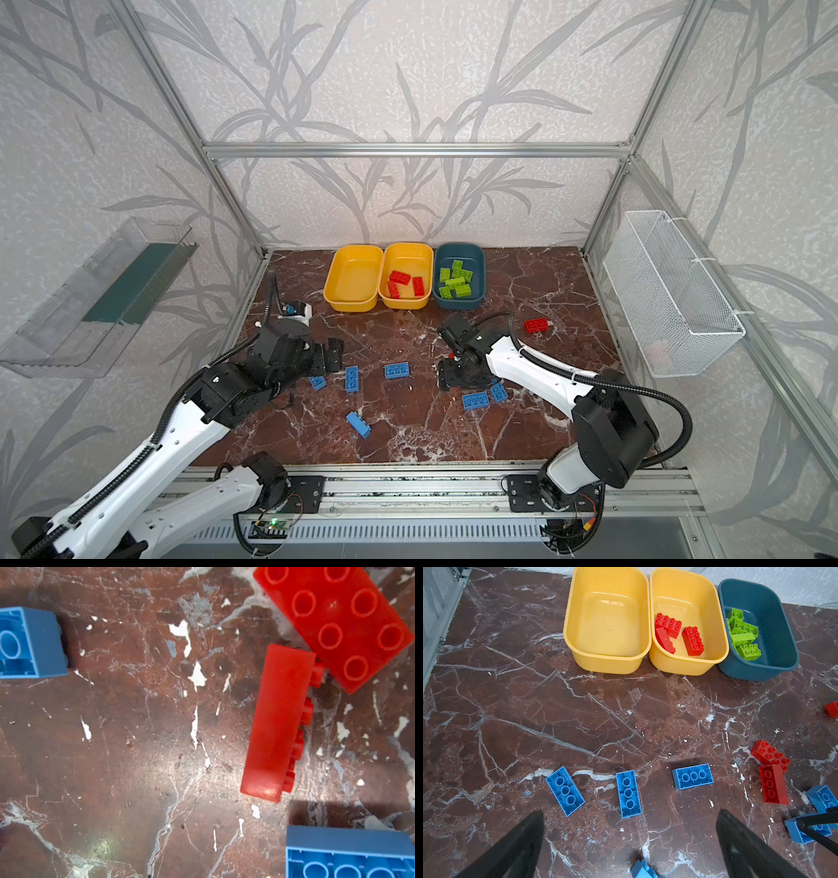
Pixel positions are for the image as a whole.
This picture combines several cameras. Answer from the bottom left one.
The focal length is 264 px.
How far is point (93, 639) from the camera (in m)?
0.151
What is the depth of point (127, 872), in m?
0.197
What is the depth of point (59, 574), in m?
0.144
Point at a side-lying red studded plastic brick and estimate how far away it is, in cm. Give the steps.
Position in the image: (276, 721)
Endpoints: (266, 800), (298, 650)
Apparent size = sqrt((298 - 266)^2 + (800 - 650)^2) = 153 px
Real size ≈ 6.3 cm
Distance from the camera = focal length * real size / apparent size = 264 * 6.3 / 153 = 10.9 cm
